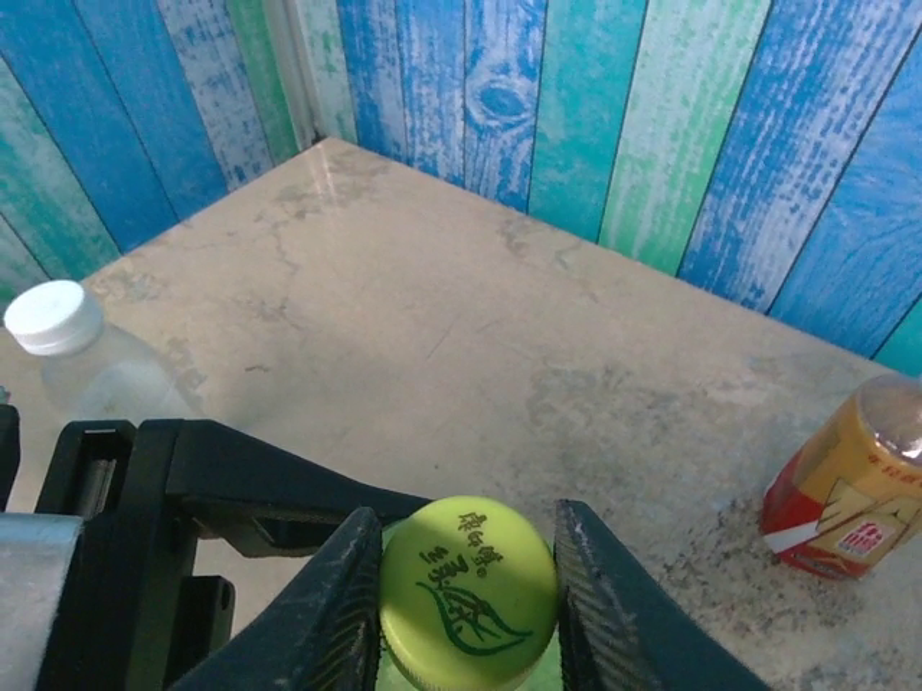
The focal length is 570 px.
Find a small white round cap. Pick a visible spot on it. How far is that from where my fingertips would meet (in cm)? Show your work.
Where the fingertips would meet: pixel (469, 534), depth ≈ 9.6 cm
Small white round cap: pixel (56, 318), depth ≈ 28.2 cm
Ahead = object depth − fingertip depth = 28.2 − 9.6 = 18.6 cm
Right of the fingertips ≈ -20.5 cm
Down from the fingertips ≈ -4.4 cm
Distance = √(ahead² + right² + down²) = √(18.6² + (-20.5)² + (-4.4)²) = 28.0 cm
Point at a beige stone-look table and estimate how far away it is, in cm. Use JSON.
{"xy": [434, 318], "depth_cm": 55.0}
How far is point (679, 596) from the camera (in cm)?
37.2
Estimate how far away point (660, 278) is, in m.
0.58
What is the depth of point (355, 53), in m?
0.70
